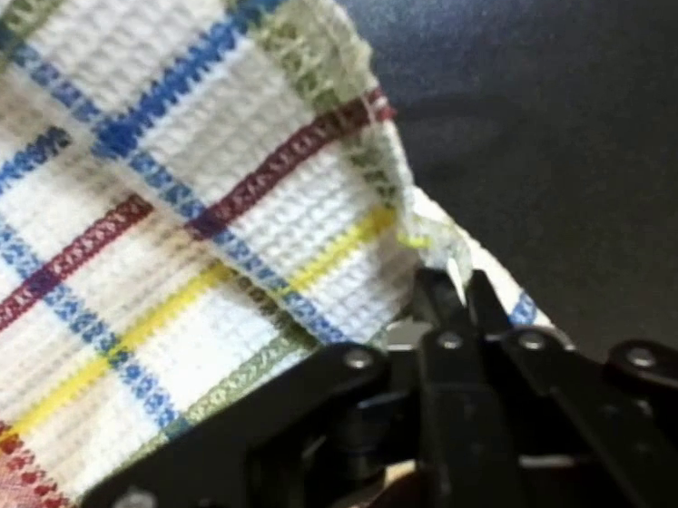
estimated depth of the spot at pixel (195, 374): 19.4 cm
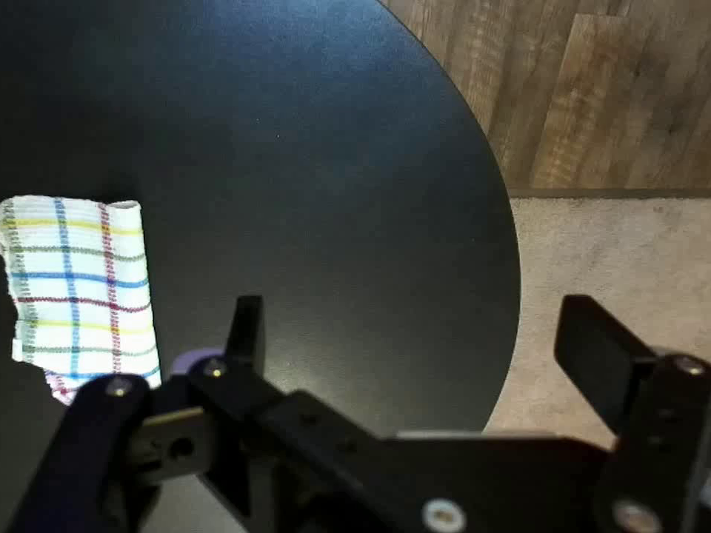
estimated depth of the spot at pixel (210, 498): 72.6 cm
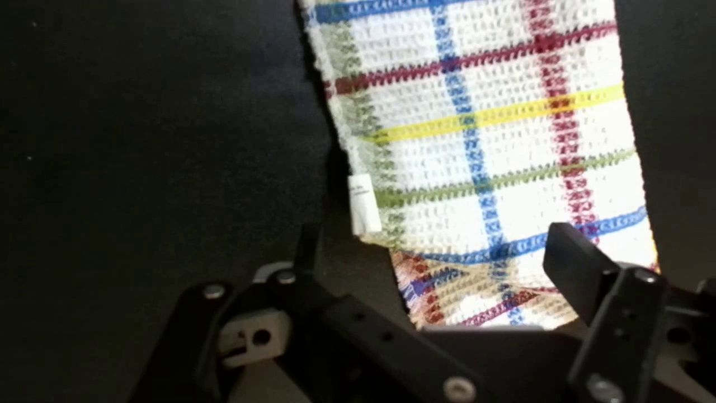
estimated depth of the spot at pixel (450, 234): 17.4 cm
